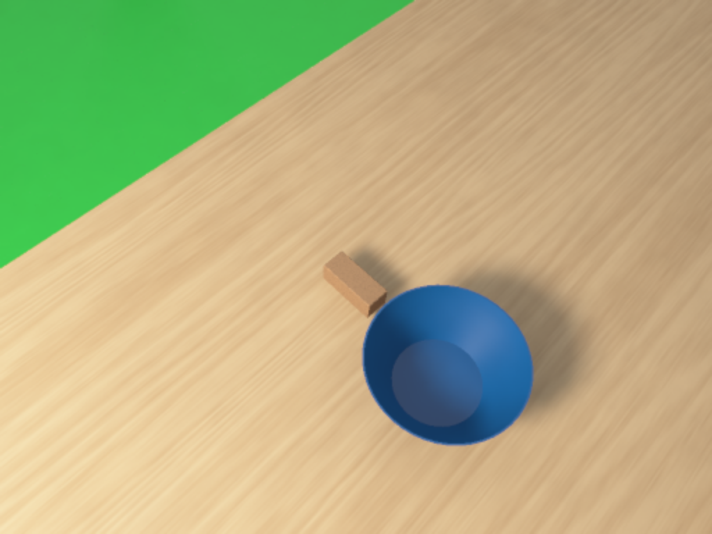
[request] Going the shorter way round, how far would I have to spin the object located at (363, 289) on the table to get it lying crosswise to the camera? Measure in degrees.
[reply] 45
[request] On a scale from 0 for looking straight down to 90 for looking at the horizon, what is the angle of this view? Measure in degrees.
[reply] 32
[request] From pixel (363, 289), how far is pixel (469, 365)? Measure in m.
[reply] 0.126
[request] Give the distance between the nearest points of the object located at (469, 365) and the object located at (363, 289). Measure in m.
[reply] 0.031
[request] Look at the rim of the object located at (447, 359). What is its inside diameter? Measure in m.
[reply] 0.148
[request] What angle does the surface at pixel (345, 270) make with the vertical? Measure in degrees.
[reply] 90
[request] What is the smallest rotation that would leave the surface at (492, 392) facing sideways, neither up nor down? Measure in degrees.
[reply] 33
